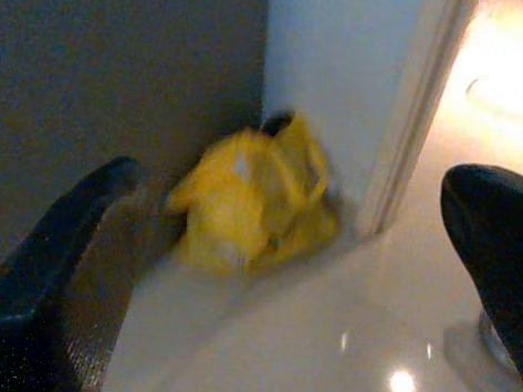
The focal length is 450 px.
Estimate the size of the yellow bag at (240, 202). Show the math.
Actual size ~ 27.1 cm
Endpoints: (188, 217), (327, 179)
Apparent size = sqrt((327 - 188)**2 + (217 - 179)**2) = 144 px
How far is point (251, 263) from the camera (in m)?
0.79
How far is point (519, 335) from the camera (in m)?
0.08
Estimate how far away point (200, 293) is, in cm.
85.1
